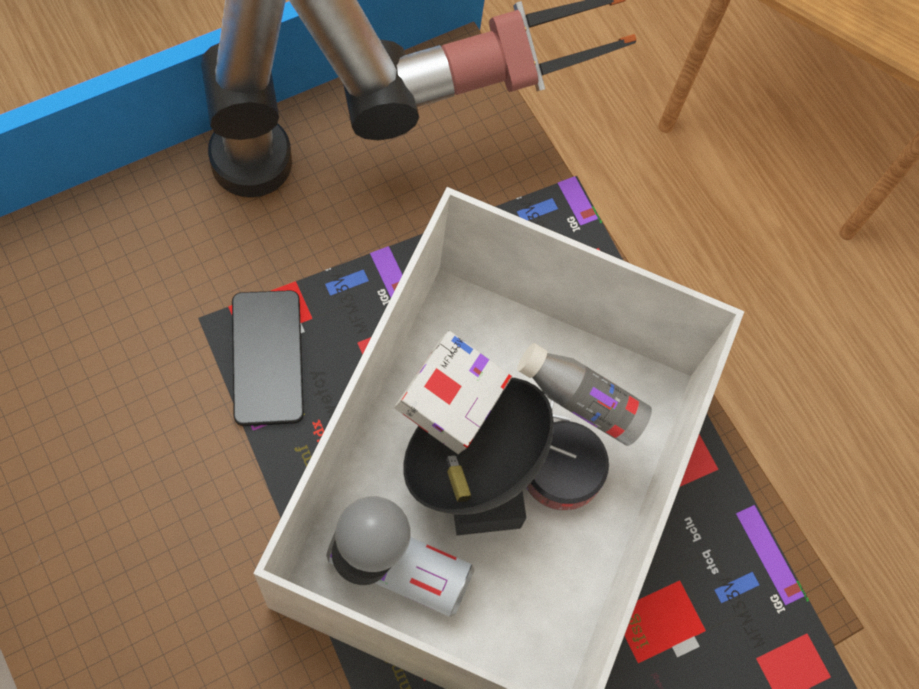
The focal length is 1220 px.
**Question:** Measure how far the ball @ 373,533 and the phone @ 266,358 are from each other. Tell me briefly.
**Answer:** The distance is about 0.3 metres.

**Question:** Guess how far the box @ 453,392 is from the lens. Tell me briefly.
**Answer:** The box @ 453,392 sits about 1.1 metres away.

**Question:** If I'm looking through this camera, how far away is the ball @ 373,533? Tell me briefly.
**Answer:** About 1.1 metres.

**Question:** Estimate how far the spot at pixel 106,227 lies from the box @ 453,392 in the physical scene. Tell me briefly.
**Answer:** I'd say 0.4 metres.

**Question:** For this image, is the camera closer to the spot at pixel 681,494 or not, when compared with the spot at pixel 473,27? Yes or no?
**Answer:** yes

**Question:** Find the distance between the phone @ 266,358 and the camera. Tell me briefly.
**Answer:** The depth is 1.2 metres.

**Question:** Of the bottle @ 587,394 and the spot at pixel 770,249, which one is farther from the camera? Tell me briefly.
**Answer:** I think the spot at pixel 770,249.

